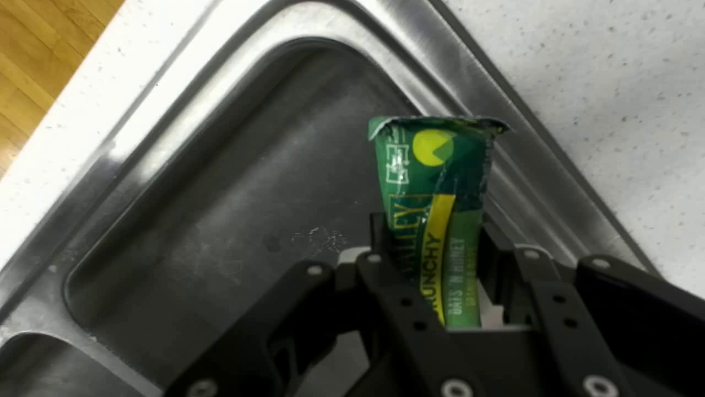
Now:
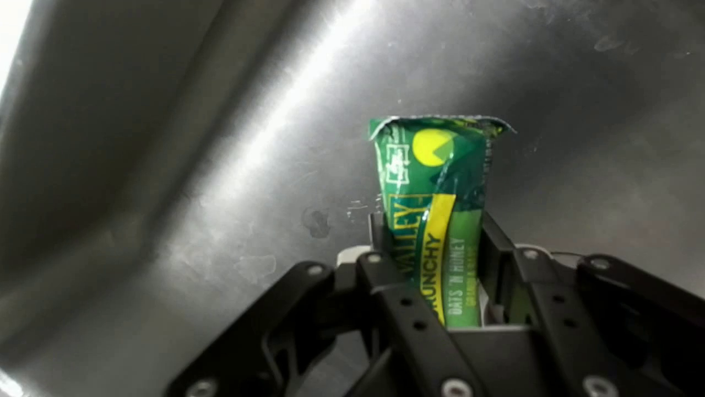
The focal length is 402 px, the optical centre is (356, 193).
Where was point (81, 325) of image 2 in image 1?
[122, 302]
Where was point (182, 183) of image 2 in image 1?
[186, 214]
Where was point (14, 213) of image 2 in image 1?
[111, 239]
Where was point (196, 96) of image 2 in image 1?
[206, 168]
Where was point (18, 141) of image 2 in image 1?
[134, 209]
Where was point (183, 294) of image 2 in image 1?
[177, 283]
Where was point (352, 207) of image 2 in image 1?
[296, 235]
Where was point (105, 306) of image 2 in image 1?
[133, 290]
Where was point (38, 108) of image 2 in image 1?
[148, 195]
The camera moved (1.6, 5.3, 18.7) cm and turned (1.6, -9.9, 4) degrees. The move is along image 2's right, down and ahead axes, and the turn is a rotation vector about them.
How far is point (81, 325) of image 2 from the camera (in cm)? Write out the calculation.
In image 1: (122, 302)
Lens distortion: small
Corrected for the turn = (122, 302) rotated by (-1.6, 9.9, -4) degrees = (213, 318)
Shift in x = 213 − 81 = 132 px
Pixels from centre = 213 − 356 = -143 px
Depth = (focal length × move right − pixels from centre × move ahead) ÷ shift = (402 × 1.6 − (-143) × 18.7) ÷ 132 = (643.2 − (-2674.1)) ÷ 132 = 3317.3 ÷ 132 = 25.1 cm
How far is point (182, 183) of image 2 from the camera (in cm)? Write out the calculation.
In image 1: (186, 214)
Lens distortion: small
Corrected for the turn = (186, 214) rotated by (-1.6, 9.9, -4) degrees = (265, 233)
Shift in x = 265 − 182 = 83 px
Pixels from centre = 265 − 356 = -91 px
Depth = (focal length × move right − pixels from centre × move ahead) ÷ shift = (402 × 1.6 − (-91) × 18.7) ÷ 83 = (643.2 − (-1701.7)) ÷ 83 = 2344.9 ÷ 83 = 28.3 cm
